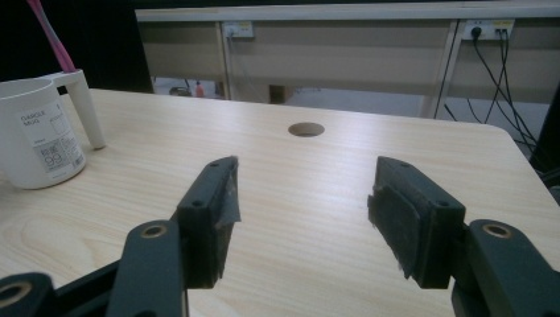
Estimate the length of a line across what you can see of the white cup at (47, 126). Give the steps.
True size ~ 11.5 cm
Endpoints: (39, 79), (57, 183)
Size in the image = sqrt((57 - 39)**2 + (183 - 79)**2) = 106 px
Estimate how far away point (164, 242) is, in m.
0.062
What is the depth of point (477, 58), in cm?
127.0
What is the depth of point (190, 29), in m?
1.681
